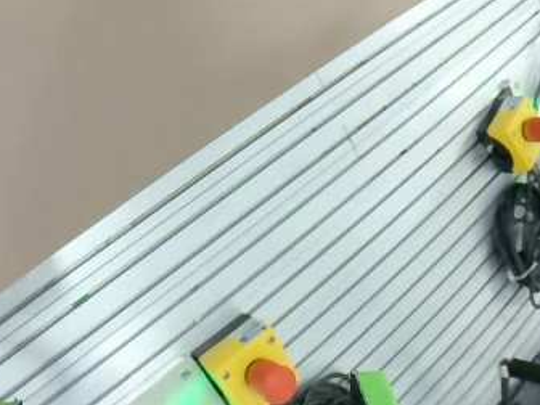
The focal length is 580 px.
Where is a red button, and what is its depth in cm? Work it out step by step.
Position in the image: (267, 378)
Edge pixels: (247, 370), (295, 393)
Size in pixels = √((295 − 247)² + (393 − 370)²) = 53 px
Physical size ≈ 5.0 cm
Depth = focal length × physical size / size in pixels = 580 × 5.0 / 53 = 54.7 cm
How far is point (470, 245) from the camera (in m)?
0.738
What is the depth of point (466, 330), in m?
0.755
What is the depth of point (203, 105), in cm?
42.1
